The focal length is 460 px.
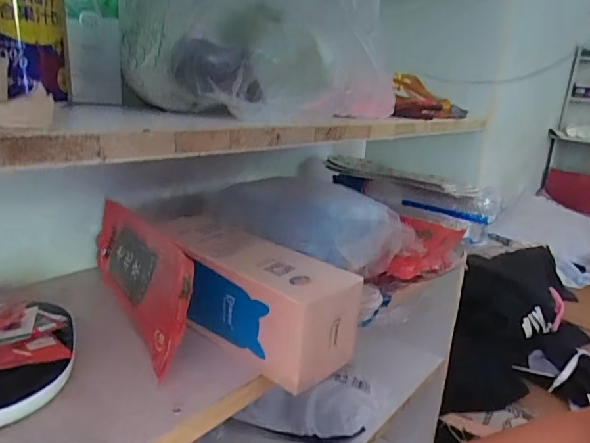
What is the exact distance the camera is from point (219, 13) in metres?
0.374

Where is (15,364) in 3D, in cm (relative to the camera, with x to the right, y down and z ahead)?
(-19.5, 10.0, 32.0)

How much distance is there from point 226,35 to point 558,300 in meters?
1.199

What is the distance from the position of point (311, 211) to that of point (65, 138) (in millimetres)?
276

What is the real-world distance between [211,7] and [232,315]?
0.256m

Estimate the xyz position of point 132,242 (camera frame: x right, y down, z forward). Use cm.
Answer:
(-17.4, 2.3, 49.1)

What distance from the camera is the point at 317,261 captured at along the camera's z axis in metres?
0.416

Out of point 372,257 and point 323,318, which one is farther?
point 372,257

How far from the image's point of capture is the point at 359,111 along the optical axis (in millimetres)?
442

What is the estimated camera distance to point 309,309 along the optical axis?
341mm

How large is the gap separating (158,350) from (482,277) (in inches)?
37.78

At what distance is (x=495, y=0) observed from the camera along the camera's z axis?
75.0 cm

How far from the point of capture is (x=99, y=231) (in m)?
0.563

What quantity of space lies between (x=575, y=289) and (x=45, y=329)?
1616 mm

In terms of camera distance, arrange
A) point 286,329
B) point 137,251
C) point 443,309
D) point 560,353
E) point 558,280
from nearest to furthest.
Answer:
point 286,329, point 137,251, point 443,309, point 560,353, point 558,280

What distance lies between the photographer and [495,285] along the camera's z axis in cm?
115.4

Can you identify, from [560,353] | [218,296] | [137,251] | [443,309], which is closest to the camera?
[218,296]

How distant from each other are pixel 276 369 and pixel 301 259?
100 mm

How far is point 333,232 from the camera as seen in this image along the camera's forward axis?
17.38 inches

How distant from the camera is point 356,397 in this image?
1.914 ft

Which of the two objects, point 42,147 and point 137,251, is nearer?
point 42,147

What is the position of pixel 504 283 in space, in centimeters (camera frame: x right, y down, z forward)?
(53.2, 15.7, 116.1)
